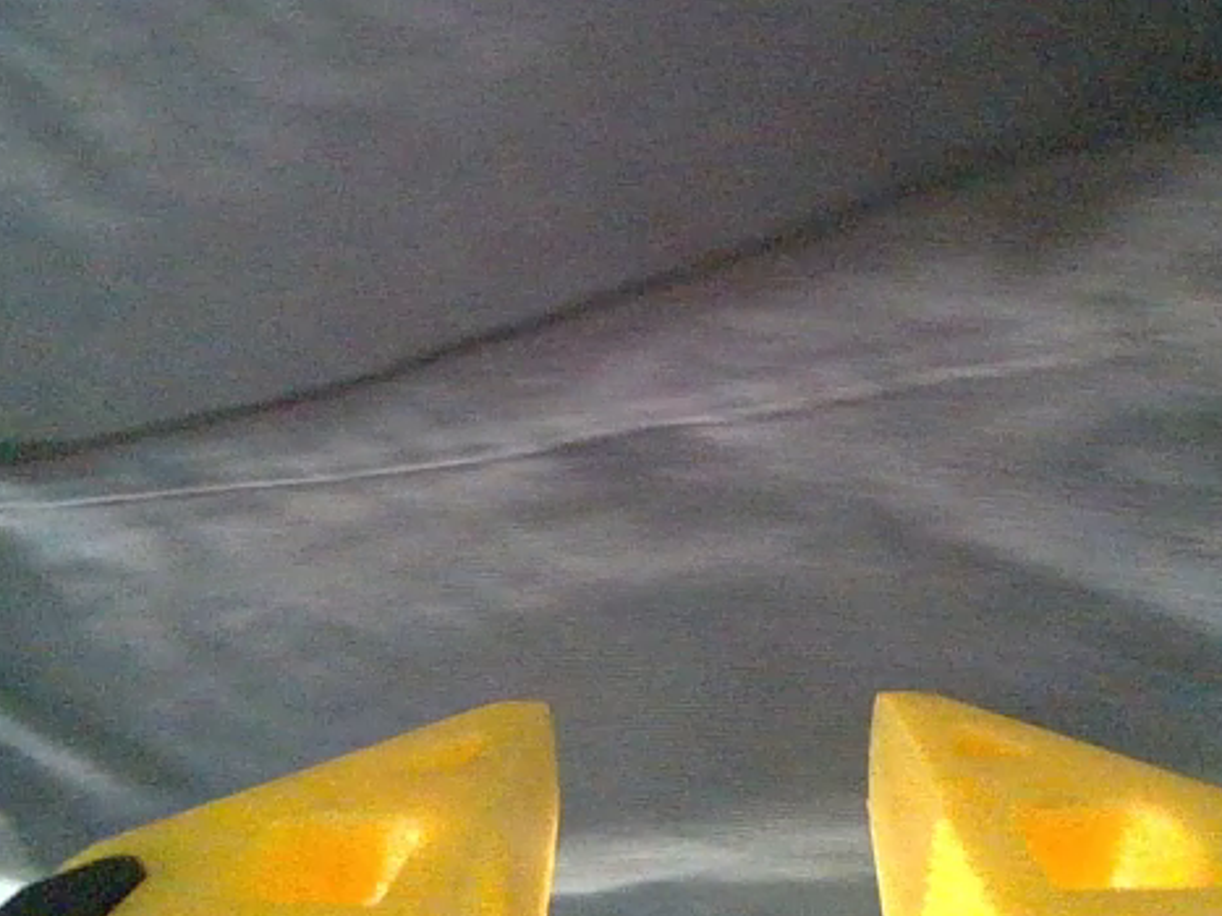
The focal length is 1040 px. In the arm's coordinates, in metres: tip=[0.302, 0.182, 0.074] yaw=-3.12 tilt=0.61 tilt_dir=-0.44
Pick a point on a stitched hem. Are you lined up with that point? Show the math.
Stitched hem: at (637, 435)
Going straight down, the gripper lands at: (941, 535)
Error right in the picture ~ -0.050 m
Error up in the picture ~ 0.008 m
Picture right, in the arm's axes = (cos(yaw), sin(yaw)) = (cos(-3.12), sin(-3.12)) = (-1.000, -0.022)
Picture up, in the arm's axes = (-sin(yaw), cos(yaw)) = (0.022, -1.000)
Move = error right * picture right + error up * picture up = -0.050 * (-1.000, -0.022) + 0.008 * (0.022, -1.000) = (0.050, -0.007) m
New position = tip + move = (0.302, 0.182) + (0.050, -0.007) = (0.352, 0.175) m
Distance to move = sqrt(0.050**2 + (-0.007)**2) = 0.050 m
Lined up (within 0.02 m)? 0.050 >= 0.02, so no
